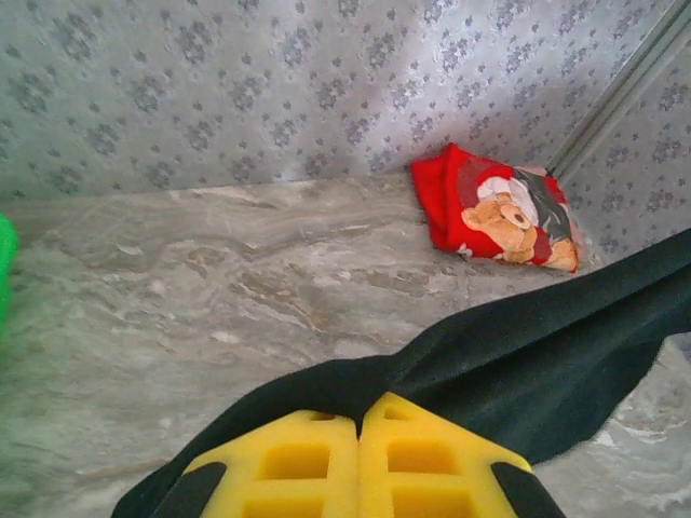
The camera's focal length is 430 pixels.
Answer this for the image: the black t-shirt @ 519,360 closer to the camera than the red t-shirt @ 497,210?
Yep
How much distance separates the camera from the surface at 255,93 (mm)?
Estimated at 545 millimeters.
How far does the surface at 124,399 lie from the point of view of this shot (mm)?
450 millimeters, roughly.
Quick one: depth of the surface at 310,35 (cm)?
About 50.5 centimeters.
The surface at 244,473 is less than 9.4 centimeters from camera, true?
Yep
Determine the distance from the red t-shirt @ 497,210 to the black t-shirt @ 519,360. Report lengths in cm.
Just about 59.2 centimeters.
